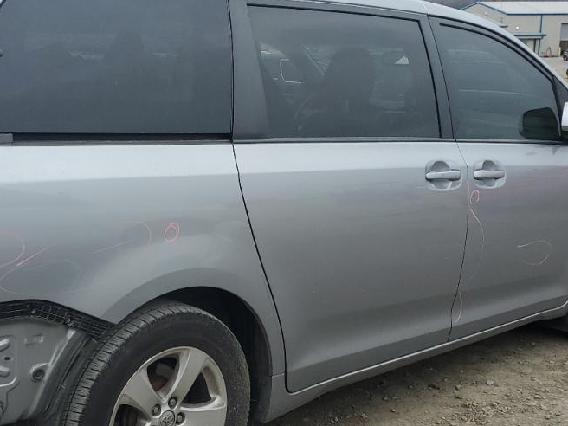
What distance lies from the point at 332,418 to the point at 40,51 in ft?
7.16

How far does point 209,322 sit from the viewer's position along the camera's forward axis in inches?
110

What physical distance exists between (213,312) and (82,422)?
2.16ft

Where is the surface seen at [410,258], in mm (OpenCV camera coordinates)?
(497, 180, 3518)

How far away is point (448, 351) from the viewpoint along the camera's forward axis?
166 inches

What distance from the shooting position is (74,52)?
2.52 meters

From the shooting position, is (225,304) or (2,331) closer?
(2,331)

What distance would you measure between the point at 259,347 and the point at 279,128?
775 mm

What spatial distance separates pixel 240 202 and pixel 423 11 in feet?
5.04

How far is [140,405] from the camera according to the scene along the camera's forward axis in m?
2.65

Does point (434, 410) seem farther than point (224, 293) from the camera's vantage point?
Yes

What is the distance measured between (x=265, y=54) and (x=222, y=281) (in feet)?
2.78

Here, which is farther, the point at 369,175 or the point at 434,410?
the point at 434,410

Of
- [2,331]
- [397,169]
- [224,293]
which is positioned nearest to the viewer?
[2,331]

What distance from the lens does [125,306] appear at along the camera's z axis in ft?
8.26

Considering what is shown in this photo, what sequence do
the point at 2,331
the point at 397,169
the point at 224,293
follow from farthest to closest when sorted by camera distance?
the point at 397,169 > the point at 224,293 > the point at 2,331

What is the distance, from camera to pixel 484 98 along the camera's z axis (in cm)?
408

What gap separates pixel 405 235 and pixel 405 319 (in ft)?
1.28

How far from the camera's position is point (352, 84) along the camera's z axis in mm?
3433

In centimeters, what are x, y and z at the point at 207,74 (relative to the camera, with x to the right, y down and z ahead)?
(-26, -46, 288)

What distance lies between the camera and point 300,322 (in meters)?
3.14

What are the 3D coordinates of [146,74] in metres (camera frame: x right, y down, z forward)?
(-0.43, -0.44, 2.71)

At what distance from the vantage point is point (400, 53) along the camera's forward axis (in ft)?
12.1
